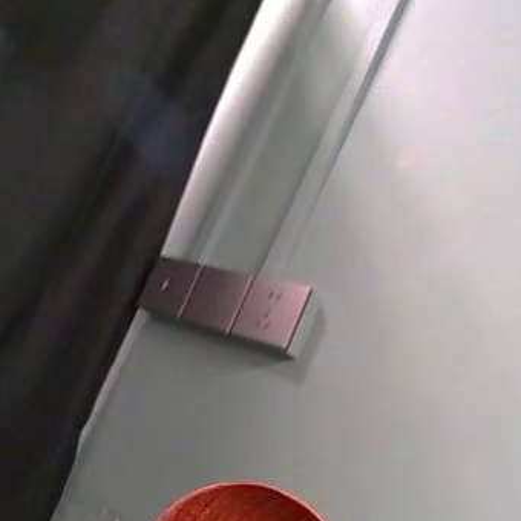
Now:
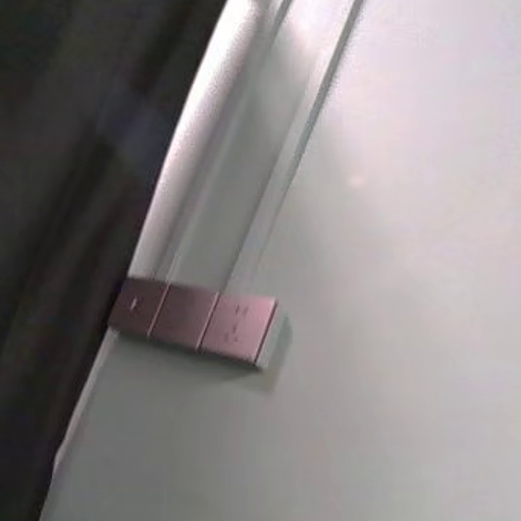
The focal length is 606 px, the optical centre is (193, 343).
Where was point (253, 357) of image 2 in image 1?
[284, 345]
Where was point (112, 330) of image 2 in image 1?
[142, 310]
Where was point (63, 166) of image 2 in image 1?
[100, 139]
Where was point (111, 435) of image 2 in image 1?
[136, 417]
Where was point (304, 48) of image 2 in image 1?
[355, 23]
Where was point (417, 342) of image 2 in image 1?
[459, 337]
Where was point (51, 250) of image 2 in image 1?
[84, 225]
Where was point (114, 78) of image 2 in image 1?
[155, 50]
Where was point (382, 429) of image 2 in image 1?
[416, 427]
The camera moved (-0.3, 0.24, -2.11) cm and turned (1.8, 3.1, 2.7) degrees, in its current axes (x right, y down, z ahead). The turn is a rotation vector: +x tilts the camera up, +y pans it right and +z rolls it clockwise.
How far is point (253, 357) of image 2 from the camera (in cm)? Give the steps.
In image 1: (284, 345)
Lens distortion: small
Corrected for the turn = (284, 345) rotated by (-1.8, -3.1, -2.7) degrees = (251, 360)
Shift in y = 360 - 357 = 3 px, too small to triangulate
Estimated depth ~ 76.5 cm
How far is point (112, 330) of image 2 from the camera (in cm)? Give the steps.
In image 1: (142, 310)
Lens distortion: small
Corrected for the turn = (142, 310) rotated by (-1.8, -3.1, -2.7) degrees = (108, 332)
Shift in x = 108 - 112 = -4 px, too small to triangulate
Estimated depth ~ 89.6 cm
